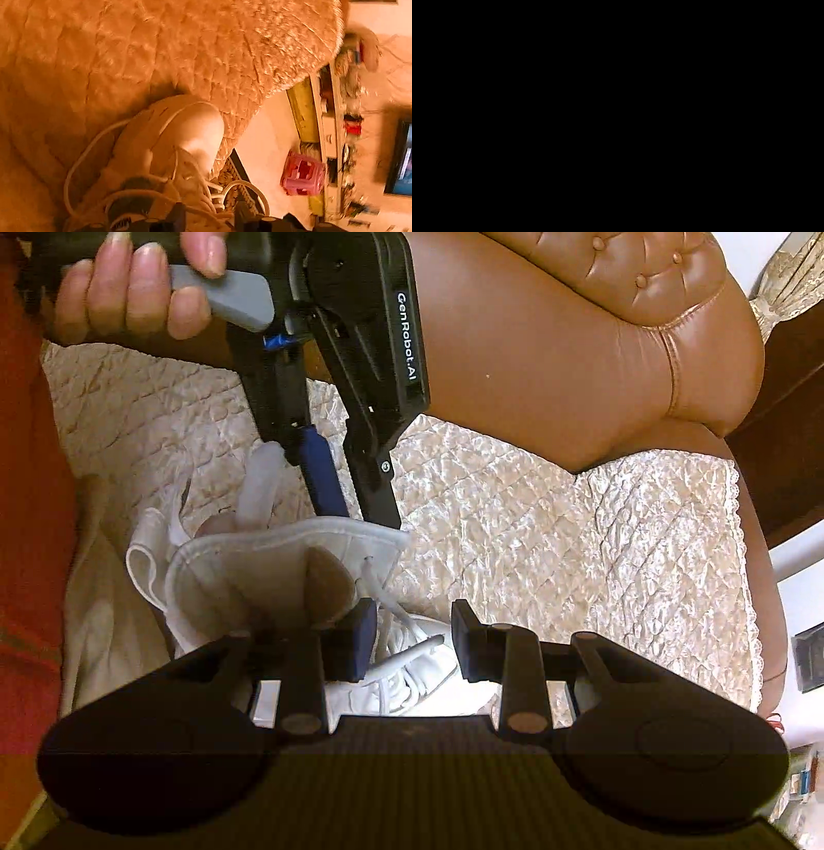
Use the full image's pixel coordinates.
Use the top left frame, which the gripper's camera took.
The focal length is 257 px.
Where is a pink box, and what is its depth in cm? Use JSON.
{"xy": [302, 176], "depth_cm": 185.6}
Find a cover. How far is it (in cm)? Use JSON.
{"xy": [106, 10], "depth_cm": 24.5}
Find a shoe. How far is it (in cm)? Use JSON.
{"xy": [168, 156], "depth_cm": 26.2}
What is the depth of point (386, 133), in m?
1.92
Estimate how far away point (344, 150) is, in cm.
205.8
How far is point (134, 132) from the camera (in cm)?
28.0
